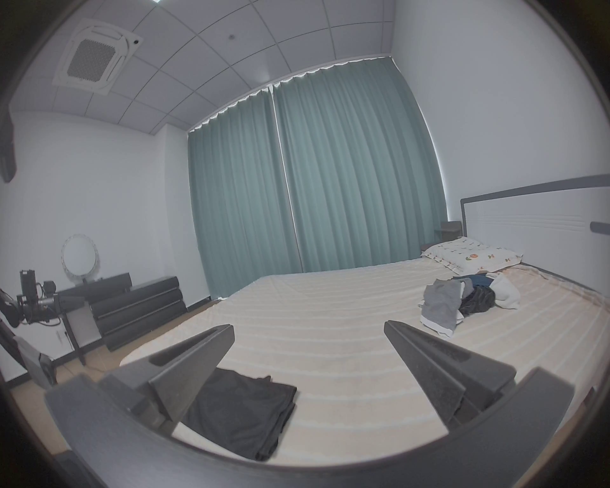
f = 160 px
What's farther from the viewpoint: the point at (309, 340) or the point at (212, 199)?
the point at (212, 199)
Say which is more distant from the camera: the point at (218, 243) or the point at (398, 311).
the point at (218, 243)
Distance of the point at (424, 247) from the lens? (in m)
1.50 m
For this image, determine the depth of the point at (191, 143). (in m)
2.19 m
